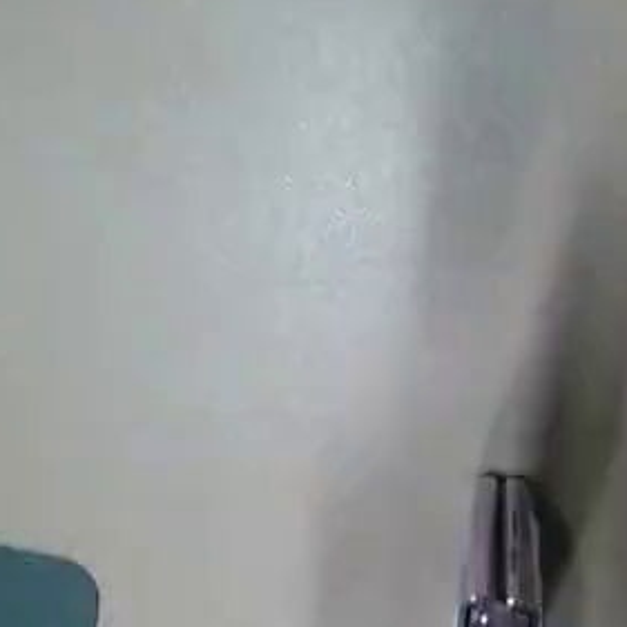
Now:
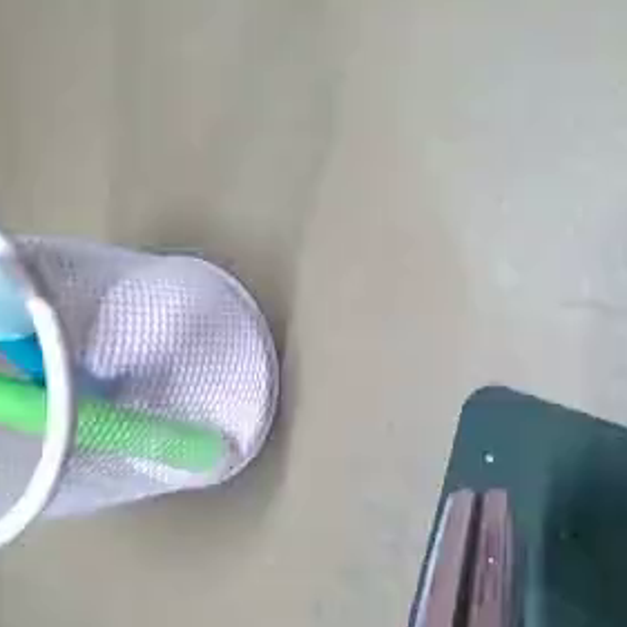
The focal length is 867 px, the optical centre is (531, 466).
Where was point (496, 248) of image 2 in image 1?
out of view
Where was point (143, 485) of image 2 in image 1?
out of view
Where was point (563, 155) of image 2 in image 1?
out of view
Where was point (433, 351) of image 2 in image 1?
out of view
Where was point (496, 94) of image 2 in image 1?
out of view
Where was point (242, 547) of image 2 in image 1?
out of view
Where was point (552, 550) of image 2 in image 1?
out of view
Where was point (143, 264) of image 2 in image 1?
out of view
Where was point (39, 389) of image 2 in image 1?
out of view
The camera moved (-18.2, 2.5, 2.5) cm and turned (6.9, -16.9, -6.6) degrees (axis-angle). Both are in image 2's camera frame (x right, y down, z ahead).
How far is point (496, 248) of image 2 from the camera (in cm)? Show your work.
Same point in image 1: out of view, so can't triangulate
Depth by eye ~ 26.9 cm
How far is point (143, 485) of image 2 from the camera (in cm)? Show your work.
Same point in image 1: out of view, so can't triangulate
Depth by eye ~ 27.2 cm
